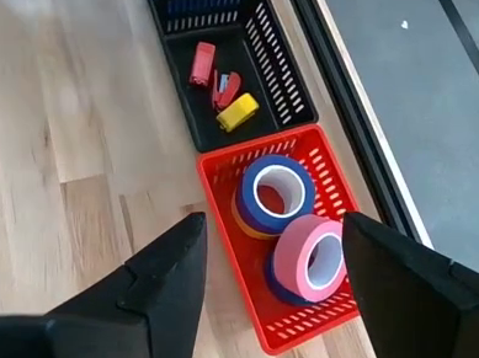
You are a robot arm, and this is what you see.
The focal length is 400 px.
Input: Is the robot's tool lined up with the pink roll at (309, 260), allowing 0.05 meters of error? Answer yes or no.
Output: No
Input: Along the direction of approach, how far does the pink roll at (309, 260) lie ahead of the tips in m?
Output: 0.161 meters
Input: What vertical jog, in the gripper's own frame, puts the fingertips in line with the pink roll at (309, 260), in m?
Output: Down 0.123 meters
